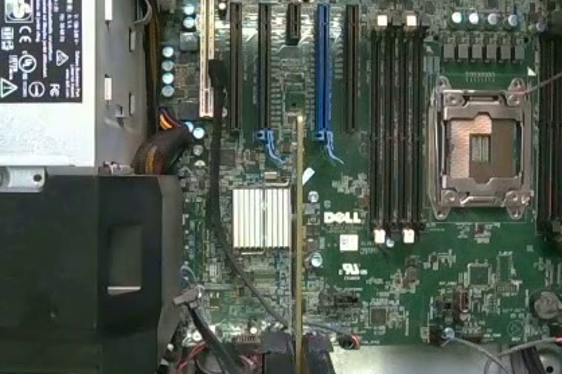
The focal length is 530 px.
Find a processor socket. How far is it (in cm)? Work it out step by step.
Location: (482, 147)
Edge pixels: (480, 90), (480, 206)
Size in the image = 206 - 90 = 116 px
Real size ≈ 8.4 cm
Depth = focal length * real size / size in the image = 530 * 8.4 / 116 = 38.4 cm
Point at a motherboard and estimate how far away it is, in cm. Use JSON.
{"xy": [409, 49], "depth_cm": 37.9}
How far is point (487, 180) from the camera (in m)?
0.381
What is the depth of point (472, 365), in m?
0.398
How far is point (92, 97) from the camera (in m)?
0.232
